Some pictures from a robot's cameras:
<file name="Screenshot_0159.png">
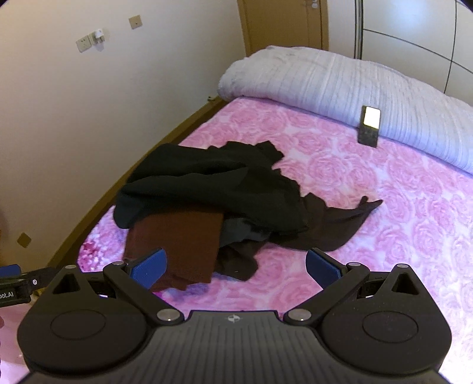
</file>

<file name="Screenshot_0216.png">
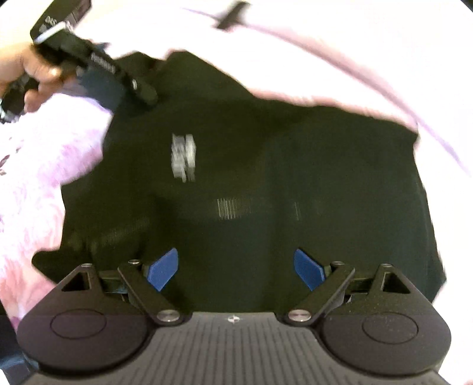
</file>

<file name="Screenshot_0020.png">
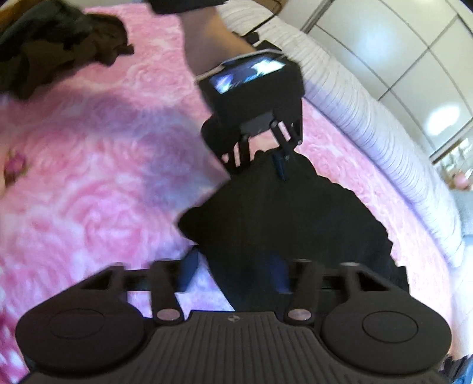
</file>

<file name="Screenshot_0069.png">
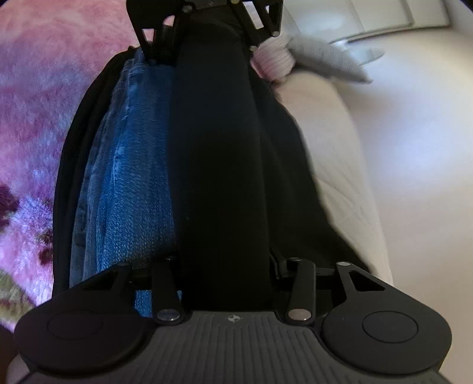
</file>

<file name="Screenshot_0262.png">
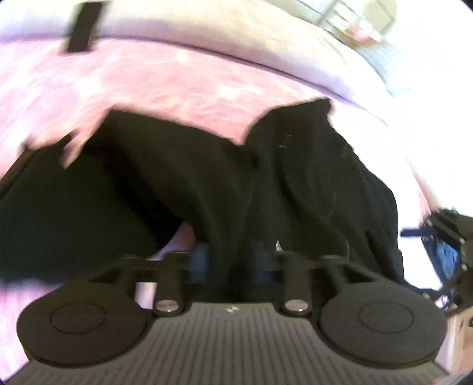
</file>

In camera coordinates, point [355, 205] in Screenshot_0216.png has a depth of thirty centimetres.
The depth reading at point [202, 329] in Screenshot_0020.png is five centimetres.
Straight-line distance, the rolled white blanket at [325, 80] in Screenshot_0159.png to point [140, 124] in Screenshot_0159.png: one hundred twenty-eight centimetres.
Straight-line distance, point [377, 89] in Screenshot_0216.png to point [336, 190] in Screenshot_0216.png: thirty-nine centimetres.
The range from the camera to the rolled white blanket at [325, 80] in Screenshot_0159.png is seventy-four centimetres.
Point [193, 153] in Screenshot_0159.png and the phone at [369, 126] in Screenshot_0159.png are sixty-three centimetres apart.
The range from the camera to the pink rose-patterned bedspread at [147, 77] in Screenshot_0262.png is twenty-nine centimetres.
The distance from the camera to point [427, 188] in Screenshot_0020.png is fifty-four centimetres.
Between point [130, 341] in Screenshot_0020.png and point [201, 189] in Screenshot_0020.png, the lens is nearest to point [130, 341] in Screenshot_0020.png.
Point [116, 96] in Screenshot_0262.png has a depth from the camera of twenty-four centimetres.
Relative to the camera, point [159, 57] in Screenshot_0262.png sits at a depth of thirty-three centimetres.
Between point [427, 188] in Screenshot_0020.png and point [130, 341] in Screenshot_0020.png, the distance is eighty-four centimetres.
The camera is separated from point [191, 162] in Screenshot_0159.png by forty-nine centimetres.
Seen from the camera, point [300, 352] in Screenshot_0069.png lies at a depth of four centimetres.
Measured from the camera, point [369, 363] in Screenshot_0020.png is three centimetres away.
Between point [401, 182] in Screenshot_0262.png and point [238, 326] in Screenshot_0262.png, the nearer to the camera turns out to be point [238, 326] in Screenshot_0262.png.
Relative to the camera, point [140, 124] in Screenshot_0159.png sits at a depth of one hundred forty-three centimetres.
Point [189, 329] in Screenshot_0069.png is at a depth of five centimetres.
